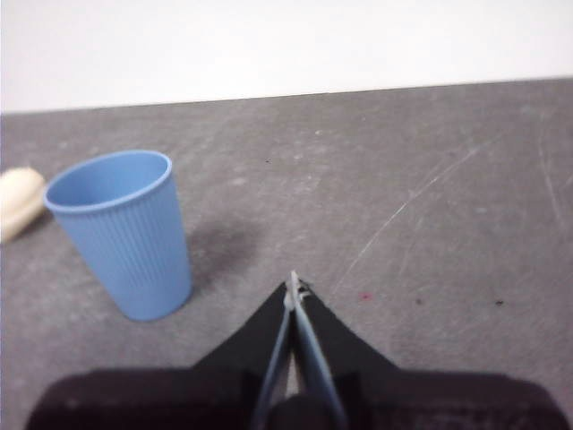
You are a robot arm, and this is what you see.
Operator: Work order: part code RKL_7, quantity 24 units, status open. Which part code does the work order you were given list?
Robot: The work order lists part code RKL_7.
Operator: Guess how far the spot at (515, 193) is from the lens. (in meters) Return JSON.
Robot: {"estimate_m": 0.380}
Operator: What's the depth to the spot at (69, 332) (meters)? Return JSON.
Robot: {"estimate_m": 0.303}
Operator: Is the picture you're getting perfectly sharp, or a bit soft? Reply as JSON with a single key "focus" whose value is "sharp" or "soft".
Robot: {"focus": "soft"}
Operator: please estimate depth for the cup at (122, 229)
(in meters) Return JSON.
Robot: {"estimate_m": 0.246}
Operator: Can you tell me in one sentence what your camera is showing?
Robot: A blue ribbed cup stands on a scuffed dark grey surface, with a pale, rounded object partly in view at the left edge and my gripper at the bottom.
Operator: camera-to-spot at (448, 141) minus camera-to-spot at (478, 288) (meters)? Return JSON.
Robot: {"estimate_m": 0.204}
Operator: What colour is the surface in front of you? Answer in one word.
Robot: Grey
